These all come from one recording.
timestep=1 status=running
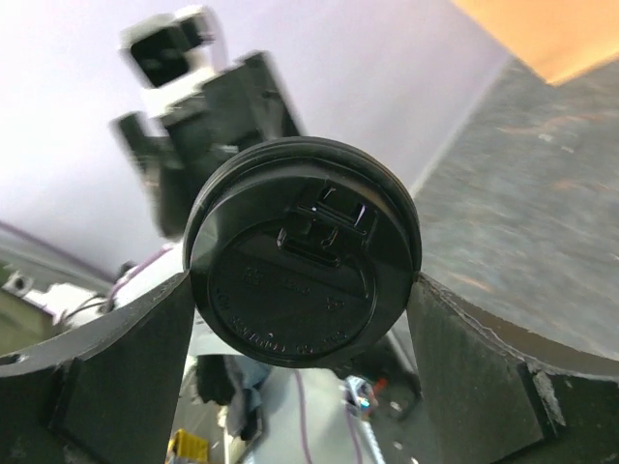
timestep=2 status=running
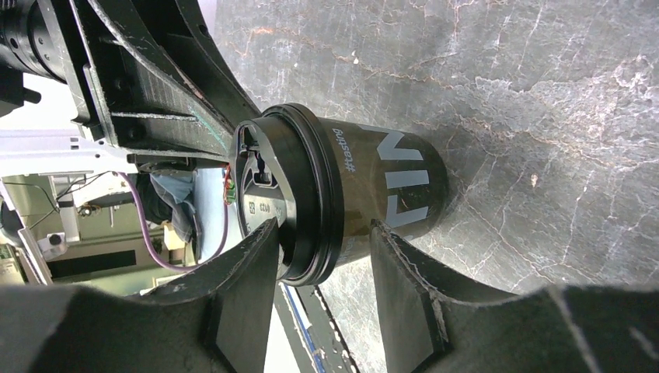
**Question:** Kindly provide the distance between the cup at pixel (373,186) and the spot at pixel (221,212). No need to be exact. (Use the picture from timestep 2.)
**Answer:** 0.58 m.

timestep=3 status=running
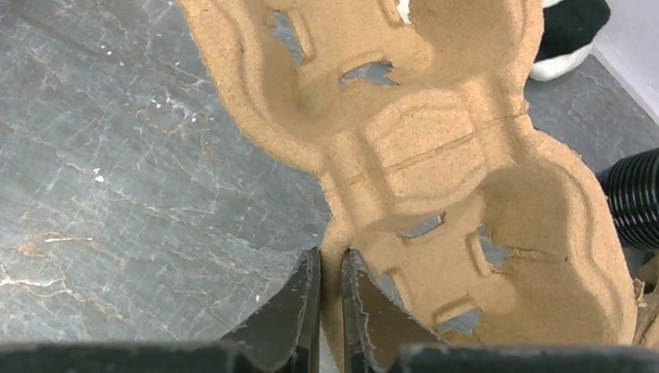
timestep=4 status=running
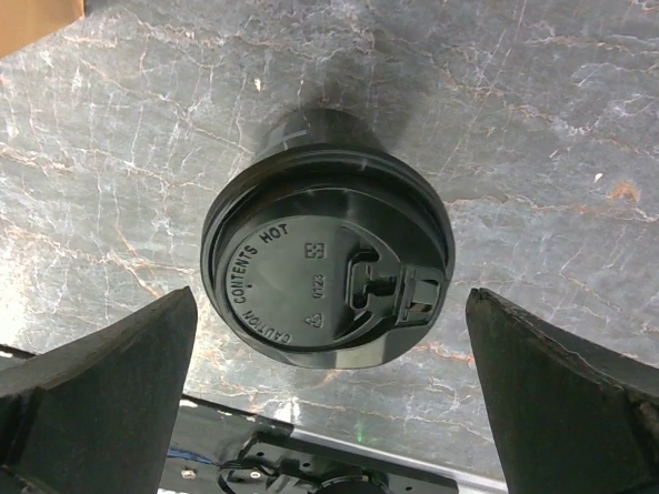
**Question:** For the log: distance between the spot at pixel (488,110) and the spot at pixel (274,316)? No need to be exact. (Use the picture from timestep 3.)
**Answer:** 0.09 m.

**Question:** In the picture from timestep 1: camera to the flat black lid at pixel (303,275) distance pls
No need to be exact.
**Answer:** 0.14 m.

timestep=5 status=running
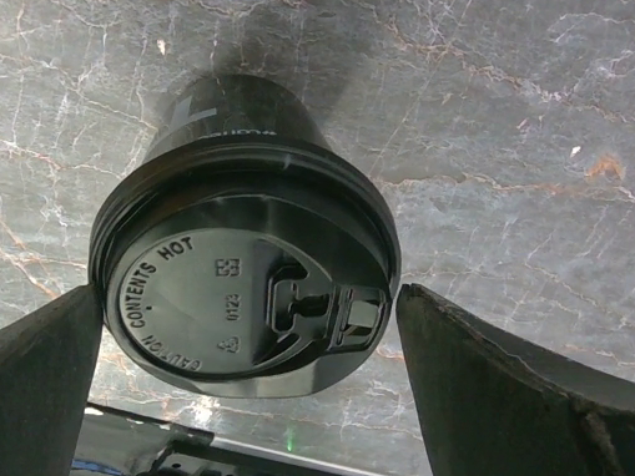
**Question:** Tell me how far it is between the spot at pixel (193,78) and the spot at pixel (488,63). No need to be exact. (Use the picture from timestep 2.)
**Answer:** 0.17 m.

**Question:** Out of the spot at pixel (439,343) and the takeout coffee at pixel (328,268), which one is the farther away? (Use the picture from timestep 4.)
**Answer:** The spot at pixel (439,343).

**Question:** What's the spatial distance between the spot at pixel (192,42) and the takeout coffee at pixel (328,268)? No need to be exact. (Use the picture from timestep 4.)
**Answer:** 0.13 m.

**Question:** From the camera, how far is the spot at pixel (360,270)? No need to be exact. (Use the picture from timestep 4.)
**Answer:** 0.15 m.

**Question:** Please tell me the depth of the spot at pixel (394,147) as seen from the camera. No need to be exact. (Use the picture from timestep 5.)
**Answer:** 0.25 m.

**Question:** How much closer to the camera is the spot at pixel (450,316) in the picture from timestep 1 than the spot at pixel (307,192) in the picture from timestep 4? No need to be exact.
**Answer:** 0.04 m.

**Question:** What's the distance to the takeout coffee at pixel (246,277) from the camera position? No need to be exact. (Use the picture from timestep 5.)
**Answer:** 0.13 m.

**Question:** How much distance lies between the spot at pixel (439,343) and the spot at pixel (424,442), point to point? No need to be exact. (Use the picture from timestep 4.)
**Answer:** 0.12 m.

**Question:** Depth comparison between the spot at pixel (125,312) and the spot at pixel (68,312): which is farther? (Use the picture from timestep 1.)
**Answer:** The spot at pixel (68,312).

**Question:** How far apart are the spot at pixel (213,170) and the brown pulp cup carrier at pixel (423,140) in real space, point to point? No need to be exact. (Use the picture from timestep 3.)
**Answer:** 0.30 m.

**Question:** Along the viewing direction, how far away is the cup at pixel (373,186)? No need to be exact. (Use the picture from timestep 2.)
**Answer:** 0.15 m.

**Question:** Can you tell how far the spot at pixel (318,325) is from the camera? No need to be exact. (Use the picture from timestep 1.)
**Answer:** 0.15 m.

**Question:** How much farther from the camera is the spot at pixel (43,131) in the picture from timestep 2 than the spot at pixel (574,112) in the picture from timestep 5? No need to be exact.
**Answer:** 0.17 m.

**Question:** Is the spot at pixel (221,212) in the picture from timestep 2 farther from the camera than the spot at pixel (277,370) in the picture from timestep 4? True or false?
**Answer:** True.

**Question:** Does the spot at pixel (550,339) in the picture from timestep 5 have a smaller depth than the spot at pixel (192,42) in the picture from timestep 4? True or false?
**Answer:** False.

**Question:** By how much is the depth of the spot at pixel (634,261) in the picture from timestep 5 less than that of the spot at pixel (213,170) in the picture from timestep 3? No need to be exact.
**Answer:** 0.10 m.

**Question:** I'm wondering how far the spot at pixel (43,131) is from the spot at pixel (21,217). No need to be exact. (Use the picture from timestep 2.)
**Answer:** 0.38 m.

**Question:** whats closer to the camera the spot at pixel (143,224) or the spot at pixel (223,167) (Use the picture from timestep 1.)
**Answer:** The spot at pixel (223,167).

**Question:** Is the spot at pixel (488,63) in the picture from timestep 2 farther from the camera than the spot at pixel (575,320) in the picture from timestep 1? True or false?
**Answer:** False.

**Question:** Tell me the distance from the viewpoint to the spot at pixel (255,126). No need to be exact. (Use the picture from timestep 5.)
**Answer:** 0.16 m.

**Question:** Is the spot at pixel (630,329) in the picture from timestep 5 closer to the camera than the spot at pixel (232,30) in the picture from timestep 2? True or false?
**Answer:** True.

